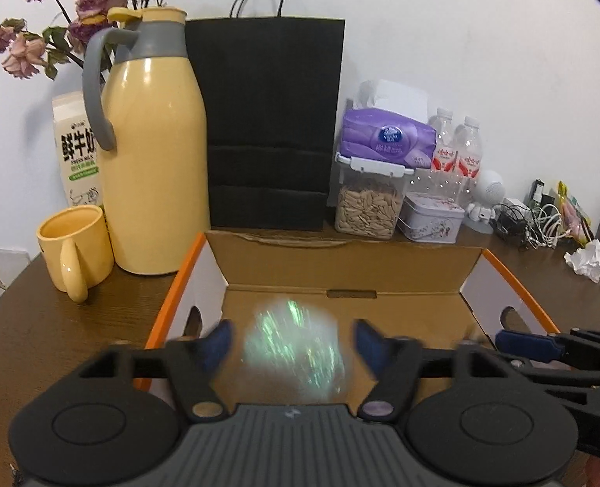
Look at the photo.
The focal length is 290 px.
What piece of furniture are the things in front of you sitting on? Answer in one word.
Table

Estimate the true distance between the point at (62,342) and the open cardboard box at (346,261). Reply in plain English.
Somewhere around 31.3 centimetres.

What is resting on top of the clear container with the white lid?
A purple tissue pack

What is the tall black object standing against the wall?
It is a black paper shopping bag.

